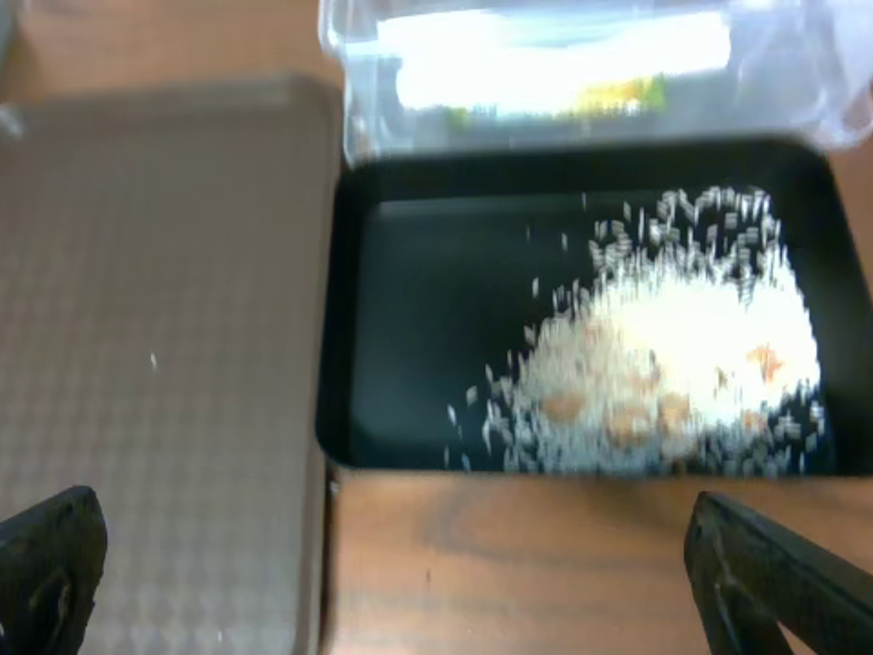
Compared with the jaws, the black tray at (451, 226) is off to the right.
The forward distance from the fingertips along the gripper's pointing direction to the black tray is 29.2 centimeters.
